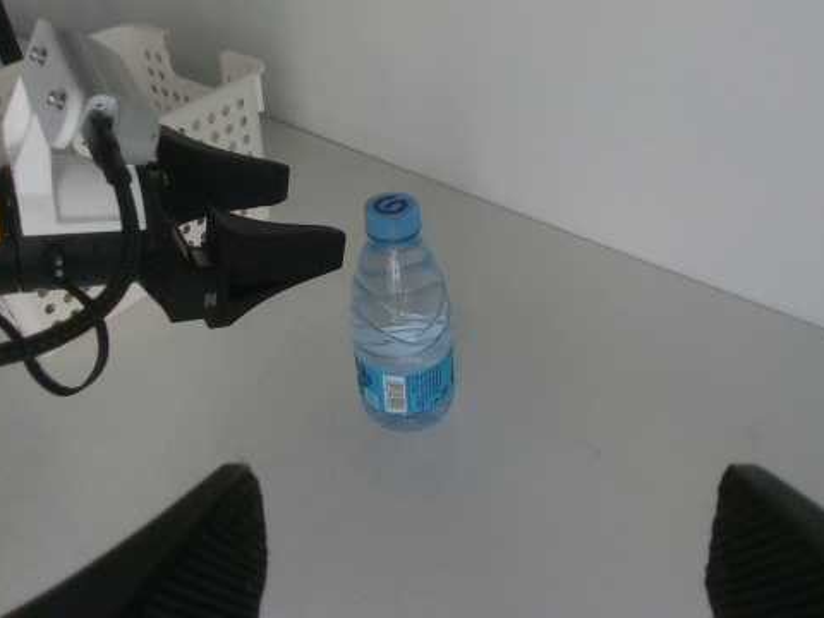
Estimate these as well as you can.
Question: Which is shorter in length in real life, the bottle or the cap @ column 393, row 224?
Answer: The cap.

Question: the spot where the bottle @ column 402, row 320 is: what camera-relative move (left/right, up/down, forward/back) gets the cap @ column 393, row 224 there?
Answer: Right 0.3 centimetres, then down 5.4 centimetres, then forward 2.9 centimetres.

